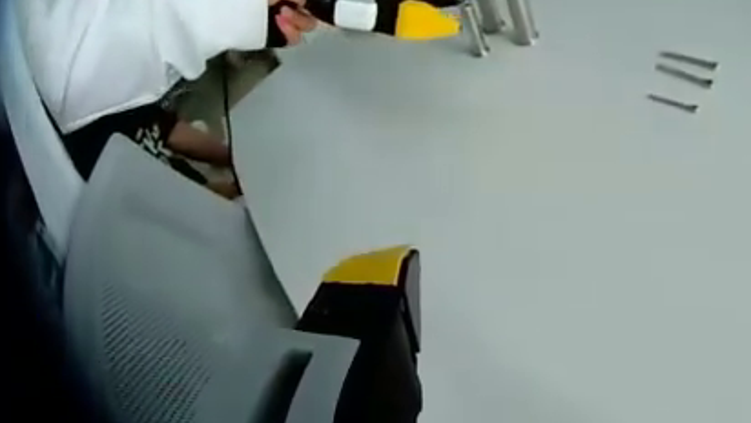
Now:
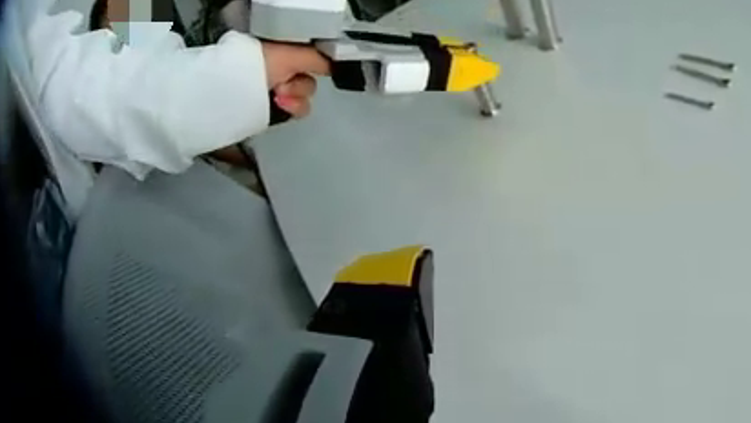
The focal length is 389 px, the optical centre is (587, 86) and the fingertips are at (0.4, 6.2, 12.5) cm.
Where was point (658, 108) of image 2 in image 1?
[640, 107]
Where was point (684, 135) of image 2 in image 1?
[667, 135]
